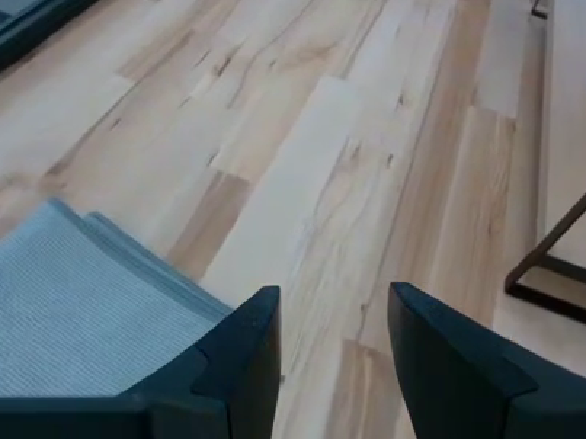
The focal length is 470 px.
**Question:** Lining up with the grey cloth seen at (63,317) — what's the left/right and up/down move for the gripper (inches)?
**Answer:** Left: 5.0 inches, down: 2.9 inches.

**Question:** Distance from the jaw tips to the grey cloth seen at (63,317) along the approach axis (inches)?
**Answer:** 4.5 inches.

